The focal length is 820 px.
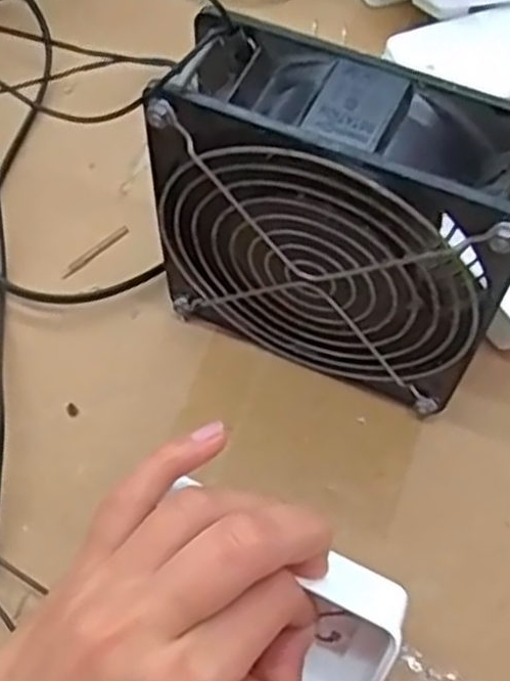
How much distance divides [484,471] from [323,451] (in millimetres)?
62

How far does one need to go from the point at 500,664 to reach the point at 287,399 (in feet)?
0.408

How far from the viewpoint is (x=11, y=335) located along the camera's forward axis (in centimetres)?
33.9

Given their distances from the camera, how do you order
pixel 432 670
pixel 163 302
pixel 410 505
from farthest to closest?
pixel 163 302 → pixel 410 505 → pixel 432 670

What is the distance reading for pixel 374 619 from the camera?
23.2 cm

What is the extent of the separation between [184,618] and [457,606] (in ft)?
0.406

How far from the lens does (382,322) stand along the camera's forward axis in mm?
286

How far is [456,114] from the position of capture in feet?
0.819

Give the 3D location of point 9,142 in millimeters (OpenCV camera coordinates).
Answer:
(-114, -92, 385)

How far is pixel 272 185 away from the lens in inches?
9.98

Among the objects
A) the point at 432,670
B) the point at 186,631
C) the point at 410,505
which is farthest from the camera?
the point at 410,505

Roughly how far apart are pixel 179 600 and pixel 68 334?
165 millimetres

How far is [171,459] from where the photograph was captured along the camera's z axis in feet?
0.801

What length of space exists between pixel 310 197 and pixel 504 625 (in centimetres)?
16.3

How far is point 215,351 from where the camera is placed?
33.8 cm

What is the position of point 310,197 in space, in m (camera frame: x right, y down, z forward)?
(0.016, -0.042, 0.251)

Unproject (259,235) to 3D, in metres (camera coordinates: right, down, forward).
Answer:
(0.001, -0.035, 0.276)

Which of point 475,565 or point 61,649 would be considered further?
point 475,565

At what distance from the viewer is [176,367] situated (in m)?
0.335

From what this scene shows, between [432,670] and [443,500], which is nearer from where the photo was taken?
[432,670]

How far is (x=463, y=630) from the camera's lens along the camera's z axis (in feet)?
0.925

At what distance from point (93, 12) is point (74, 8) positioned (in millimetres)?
11

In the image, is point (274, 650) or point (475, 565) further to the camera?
point (475, 565)
